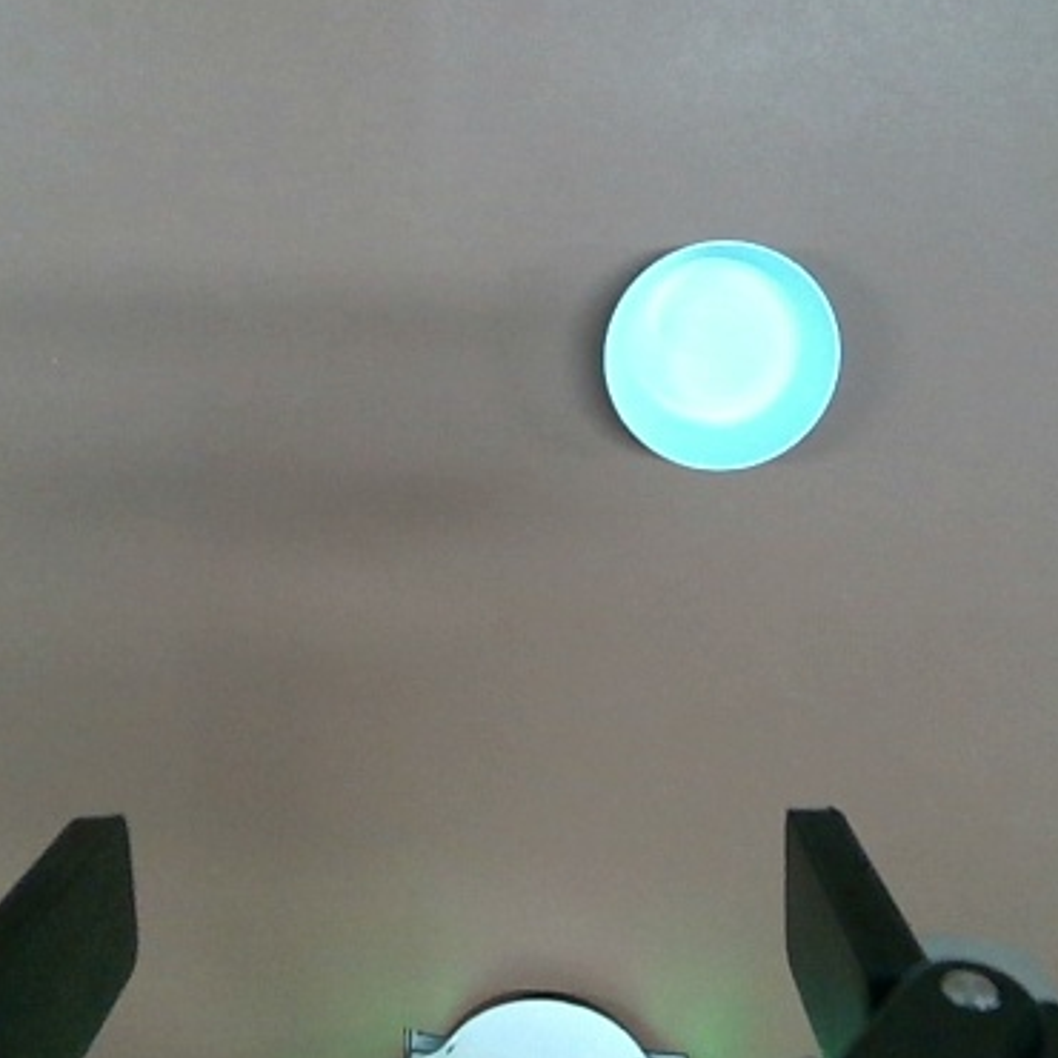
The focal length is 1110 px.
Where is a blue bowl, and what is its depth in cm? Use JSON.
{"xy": [719, 350], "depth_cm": 60.3}
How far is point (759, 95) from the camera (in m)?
0.58
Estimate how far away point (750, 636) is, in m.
0.66
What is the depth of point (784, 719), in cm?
66.7
